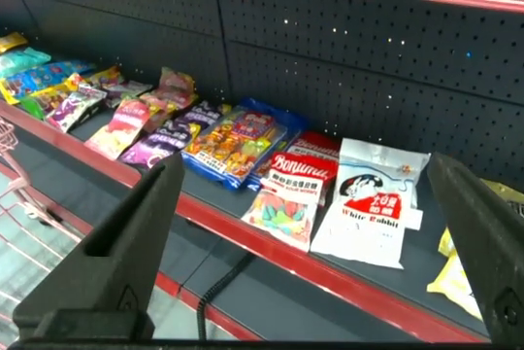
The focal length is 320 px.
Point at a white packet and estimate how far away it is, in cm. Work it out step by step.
Position in the image: (360, 234)
Edge pixels: (334, 194), (410, 212)
Apparent size = sqrt((410 - 334)^2 + (212 - 194)^2) = 78 px
Actual size ≈ 12.6 cm
Depth = focal length * actual size / apparent size = 320 * 12.6 / 78 = 51.7 cm
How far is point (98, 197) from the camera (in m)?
1.121
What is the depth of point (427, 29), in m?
0.492
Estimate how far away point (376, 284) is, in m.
0.479
